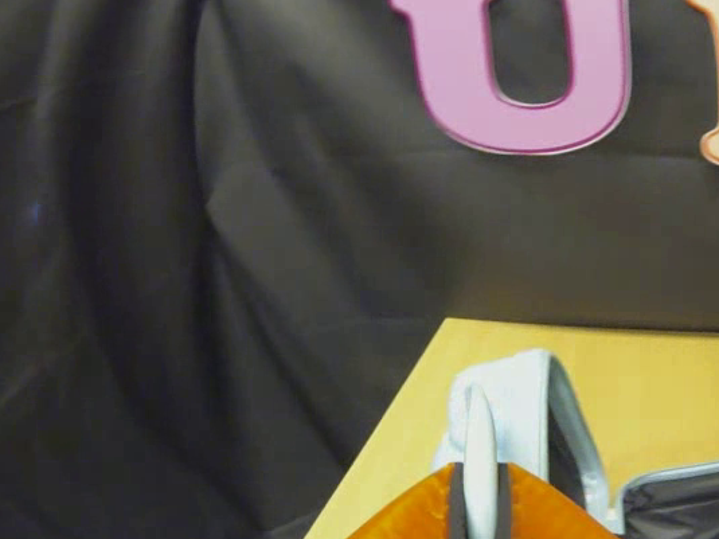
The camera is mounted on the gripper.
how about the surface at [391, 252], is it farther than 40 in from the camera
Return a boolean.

false

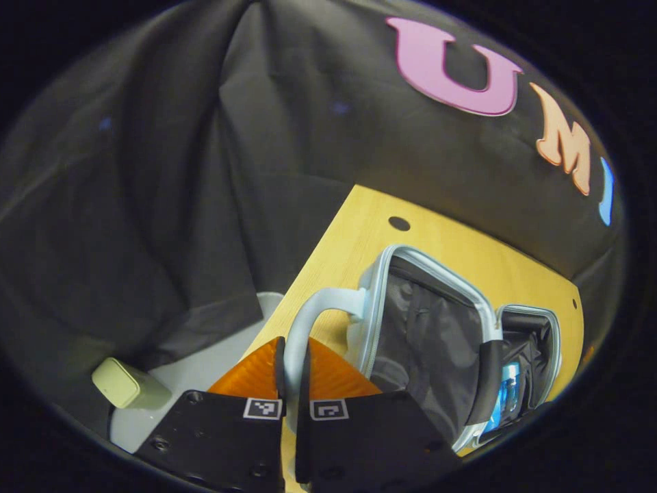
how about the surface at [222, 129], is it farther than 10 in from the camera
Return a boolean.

true

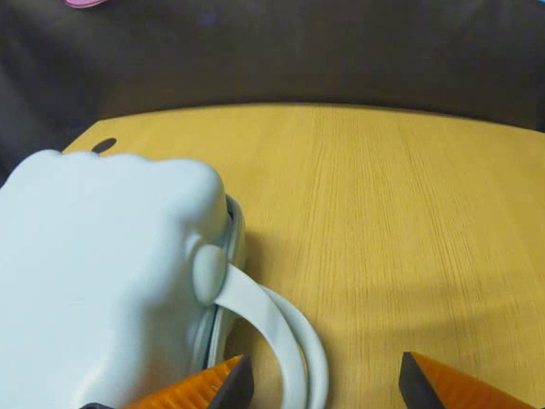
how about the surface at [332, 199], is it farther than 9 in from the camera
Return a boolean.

true

